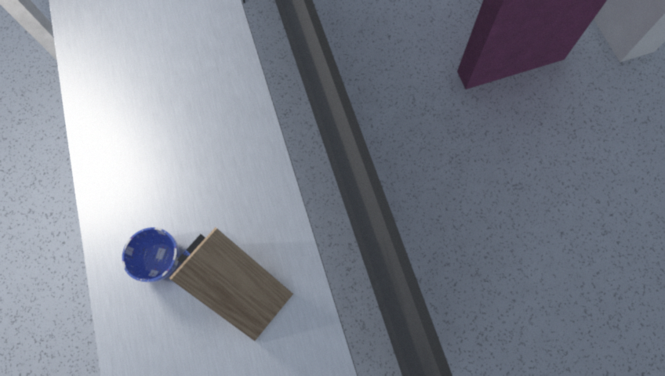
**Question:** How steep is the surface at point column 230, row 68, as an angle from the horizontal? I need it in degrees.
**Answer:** 0

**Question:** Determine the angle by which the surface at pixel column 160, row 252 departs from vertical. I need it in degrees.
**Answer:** 90

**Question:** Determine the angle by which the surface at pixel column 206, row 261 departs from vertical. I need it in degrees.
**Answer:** 46

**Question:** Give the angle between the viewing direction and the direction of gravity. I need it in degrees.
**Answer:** 19

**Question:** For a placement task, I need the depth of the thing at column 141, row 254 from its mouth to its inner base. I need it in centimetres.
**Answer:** 5

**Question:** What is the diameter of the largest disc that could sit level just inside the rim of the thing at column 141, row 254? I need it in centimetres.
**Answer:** 11

